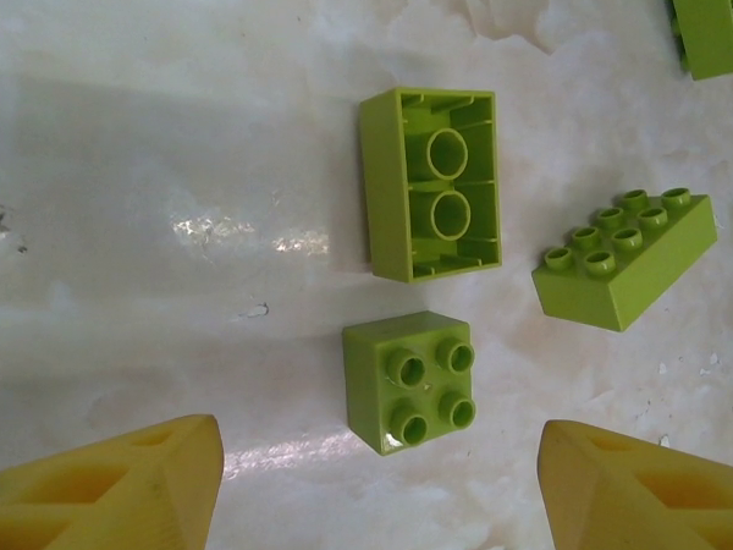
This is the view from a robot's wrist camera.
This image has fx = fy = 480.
<question>How far must you still advance to be level with the two-by-four seen at (623, 257) (cm)? Digits only.</question>
<answer>8</answer>
<question>Find: distance between gripper tips and the small lime lego seen at (407, 379). (Unit: cm) Digits only.</question>
<answer>3</answer>
<question>Lining up with the two-by-four seen at (623, 257) — what's the left/right and up/down move for the gripper (cm)? Digits only. Positive means left and down.</question>
<answer>[-8, -1]</answer>
